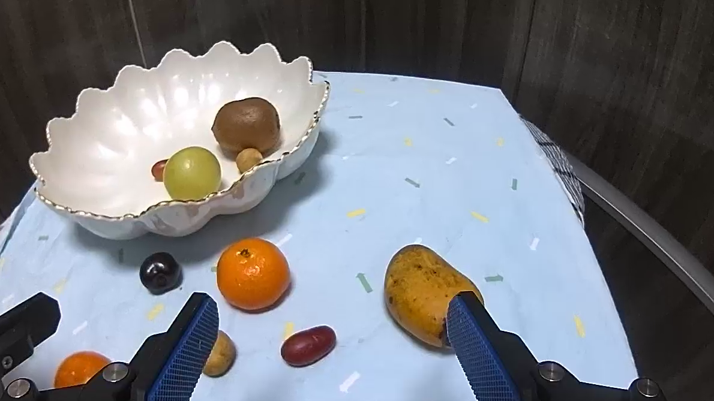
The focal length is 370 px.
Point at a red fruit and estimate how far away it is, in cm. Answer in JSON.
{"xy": [307, 345], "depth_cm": 19.6}
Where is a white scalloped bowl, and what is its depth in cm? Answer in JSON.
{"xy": [117, 144], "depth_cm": 35.6}
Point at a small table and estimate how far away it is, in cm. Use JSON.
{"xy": [447, 156], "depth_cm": 33.9}
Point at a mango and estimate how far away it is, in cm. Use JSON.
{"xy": [423, 292], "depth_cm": 19.6}
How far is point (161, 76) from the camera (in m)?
0.393
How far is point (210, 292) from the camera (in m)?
0.239
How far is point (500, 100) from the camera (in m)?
0.414
